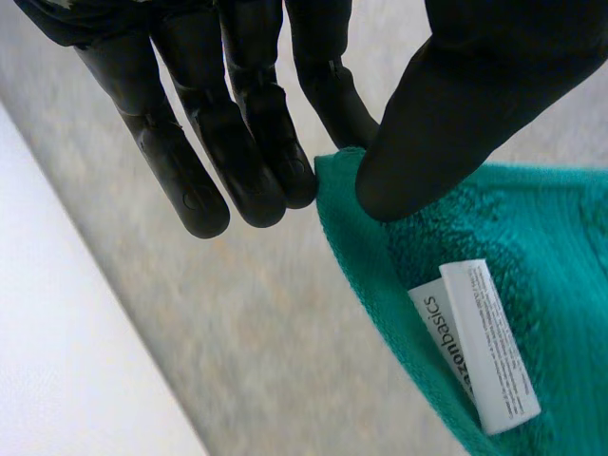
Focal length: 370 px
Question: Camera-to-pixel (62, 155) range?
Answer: approximately 74.5 cm

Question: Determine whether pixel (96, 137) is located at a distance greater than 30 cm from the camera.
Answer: yes

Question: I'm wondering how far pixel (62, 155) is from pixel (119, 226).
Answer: approximately 19.1 cm

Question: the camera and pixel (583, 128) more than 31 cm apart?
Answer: yes

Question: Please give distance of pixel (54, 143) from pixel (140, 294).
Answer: approximately 35.4 cm

